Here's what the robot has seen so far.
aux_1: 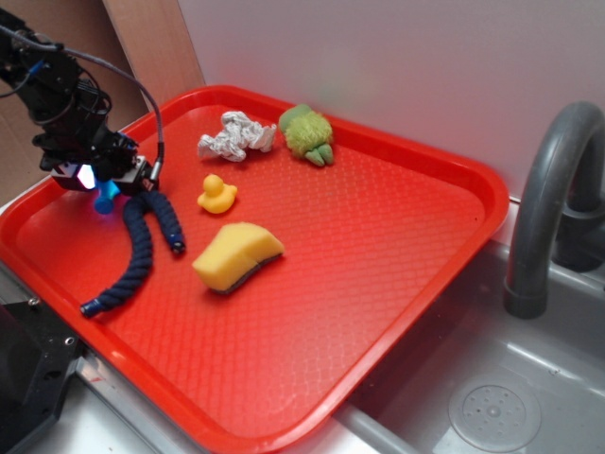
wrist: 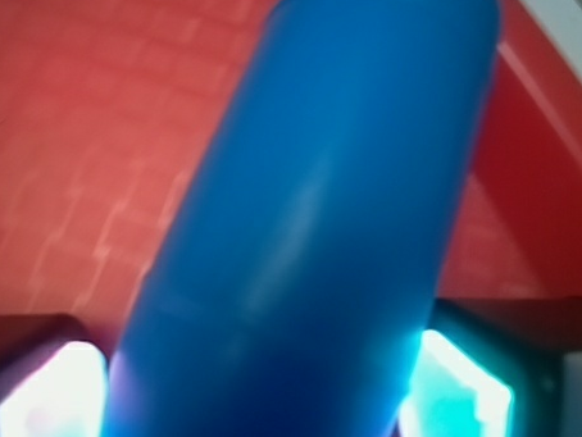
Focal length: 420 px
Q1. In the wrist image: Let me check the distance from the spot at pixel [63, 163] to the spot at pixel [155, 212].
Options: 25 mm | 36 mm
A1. 25 mm

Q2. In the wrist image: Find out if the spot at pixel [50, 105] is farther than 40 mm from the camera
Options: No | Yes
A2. Yes

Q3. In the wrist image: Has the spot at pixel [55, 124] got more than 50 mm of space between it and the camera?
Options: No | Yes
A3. Yes

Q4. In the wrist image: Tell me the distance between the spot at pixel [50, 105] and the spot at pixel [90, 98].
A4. 10 mm

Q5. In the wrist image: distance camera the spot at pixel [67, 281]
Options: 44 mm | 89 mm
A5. 89 mm

